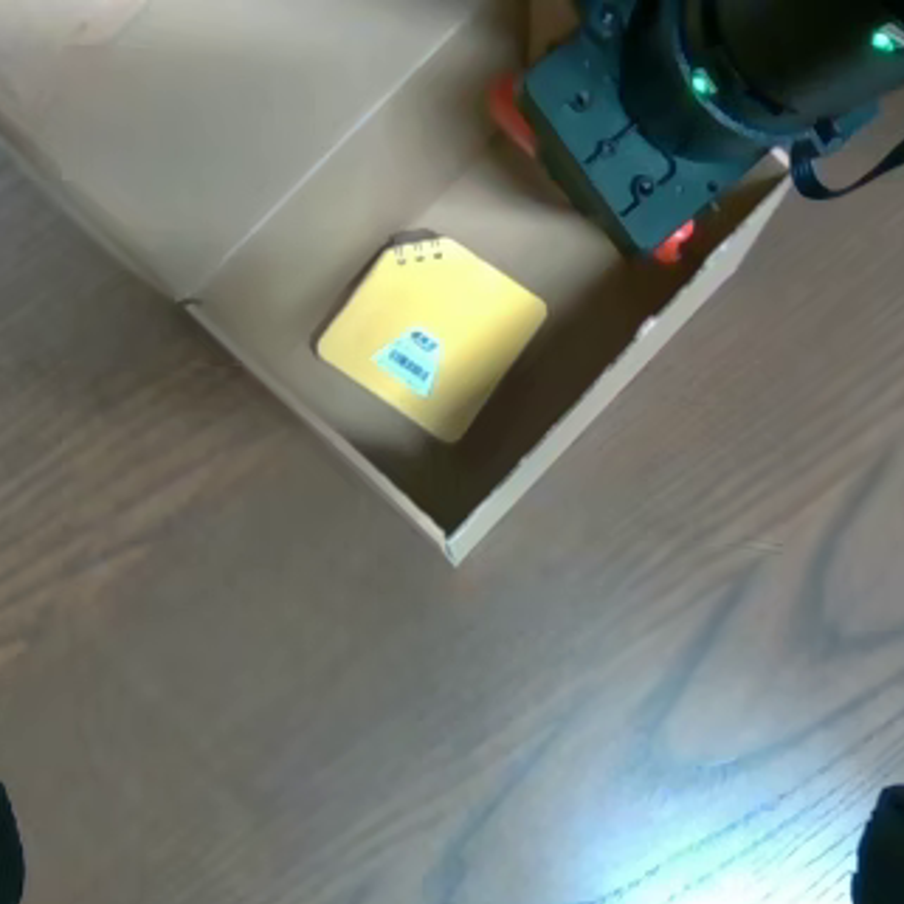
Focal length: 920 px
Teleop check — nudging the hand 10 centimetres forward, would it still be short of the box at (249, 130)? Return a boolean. true
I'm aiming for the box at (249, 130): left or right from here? left
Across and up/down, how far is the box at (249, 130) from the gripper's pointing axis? 7.0 centimetres to the left / 4.8 centimetres up
